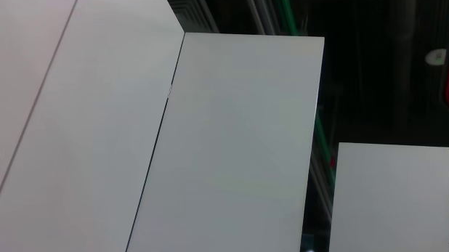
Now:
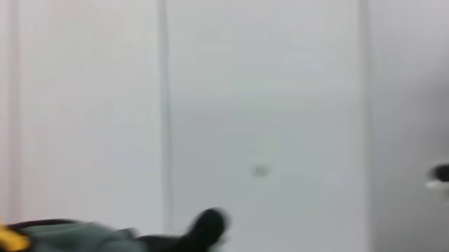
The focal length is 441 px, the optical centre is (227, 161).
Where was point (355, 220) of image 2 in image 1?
out of view
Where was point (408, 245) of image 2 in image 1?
out of view
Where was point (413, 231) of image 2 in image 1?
out of view
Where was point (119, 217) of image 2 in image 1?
out of view
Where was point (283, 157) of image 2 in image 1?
out of view
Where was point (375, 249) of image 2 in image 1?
out of view
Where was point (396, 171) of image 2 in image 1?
out of view
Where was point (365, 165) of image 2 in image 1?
out of view
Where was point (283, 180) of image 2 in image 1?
out of view
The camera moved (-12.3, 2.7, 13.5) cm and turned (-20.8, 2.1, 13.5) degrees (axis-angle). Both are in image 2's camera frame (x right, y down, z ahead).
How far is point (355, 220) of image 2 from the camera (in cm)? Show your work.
Match in image 1: out of view, so can't triangulate
Depth ≈ 86.5 cm
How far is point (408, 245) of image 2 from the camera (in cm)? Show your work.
Match in image 1: out of view, so can't triangulate
Depth ≈ 85.4 cm
